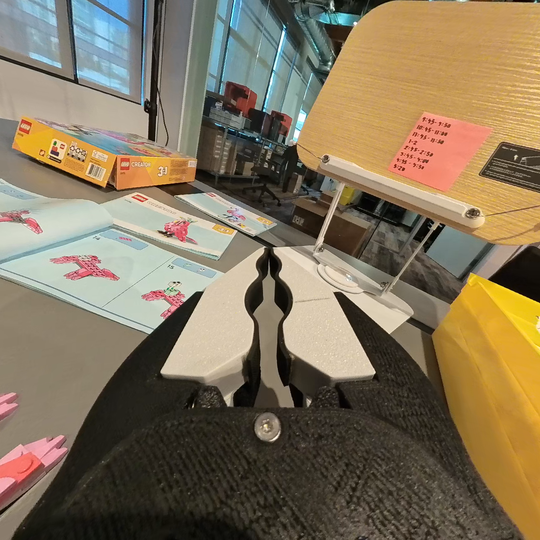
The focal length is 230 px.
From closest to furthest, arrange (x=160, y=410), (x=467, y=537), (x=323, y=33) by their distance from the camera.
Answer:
(x=467, y=537)
(x=160, y=410)
(x=323, y=33)

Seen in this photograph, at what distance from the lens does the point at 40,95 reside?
2093 mm

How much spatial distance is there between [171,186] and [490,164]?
564 millimetres

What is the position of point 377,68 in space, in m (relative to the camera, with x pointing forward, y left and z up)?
(0.315, -0.149, 0.280)

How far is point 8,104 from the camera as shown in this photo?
1.952 m

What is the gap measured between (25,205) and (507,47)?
585 mm

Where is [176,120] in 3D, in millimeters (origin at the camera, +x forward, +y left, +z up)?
(2982, 1235, 1971)

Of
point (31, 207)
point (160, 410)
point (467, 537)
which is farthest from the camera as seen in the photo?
point (31, 207)

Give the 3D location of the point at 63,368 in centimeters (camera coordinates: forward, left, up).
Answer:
(14.7, 13.4, -6.4)

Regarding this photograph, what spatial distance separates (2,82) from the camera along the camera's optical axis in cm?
187.8

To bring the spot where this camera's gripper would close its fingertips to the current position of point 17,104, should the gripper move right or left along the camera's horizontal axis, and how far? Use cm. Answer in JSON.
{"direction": "left", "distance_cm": 222.5}

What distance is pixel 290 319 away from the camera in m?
0.083

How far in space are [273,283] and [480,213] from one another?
9.69 inches

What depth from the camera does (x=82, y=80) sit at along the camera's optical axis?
234.5 cm

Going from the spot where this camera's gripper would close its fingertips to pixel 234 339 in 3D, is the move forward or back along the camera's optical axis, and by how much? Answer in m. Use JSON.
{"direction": "back", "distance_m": 0.078}

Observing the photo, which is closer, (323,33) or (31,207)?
(31,207)

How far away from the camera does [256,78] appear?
441.4 centimetres

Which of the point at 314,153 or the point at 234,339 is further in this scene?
the point at 314,153

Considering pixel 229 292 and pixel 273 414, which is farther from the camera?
pixel 229 292

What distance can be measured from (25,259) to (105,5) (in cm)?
358.7

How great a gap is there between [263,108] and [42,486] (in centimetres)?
608.7

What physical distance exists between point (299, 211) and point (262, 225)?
8.868ft

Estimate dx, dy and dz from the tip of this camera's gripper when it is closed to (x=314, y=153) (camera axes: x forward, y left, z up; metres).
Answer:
(0.202, -0.069, 0.169)

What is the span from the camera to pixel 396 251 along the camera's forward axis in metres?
3.655

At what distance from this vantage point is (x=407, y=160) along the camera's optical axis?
0.295 meters

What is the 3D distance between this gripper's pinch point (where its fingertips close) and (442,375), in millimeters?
257

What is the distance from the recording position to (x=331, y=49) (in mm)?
4638
